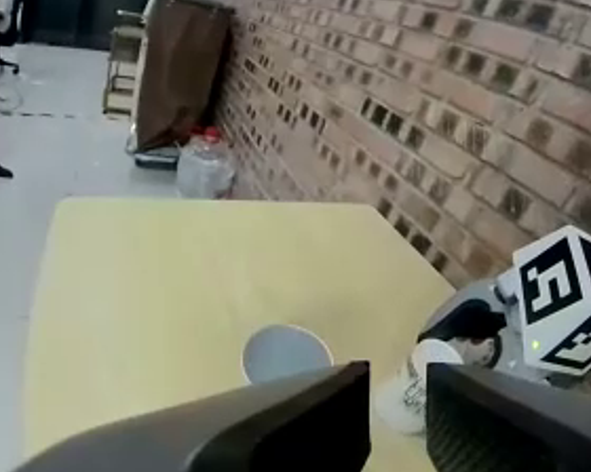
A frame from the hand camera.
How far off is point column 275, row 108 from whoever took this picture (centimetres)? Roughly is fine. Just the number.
123
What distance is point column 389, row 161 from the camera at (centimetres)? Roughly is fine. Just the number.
68
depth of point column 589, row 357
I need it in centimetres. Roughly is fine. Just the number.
16
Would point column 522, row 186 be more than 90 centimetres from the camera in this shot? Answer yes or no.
no
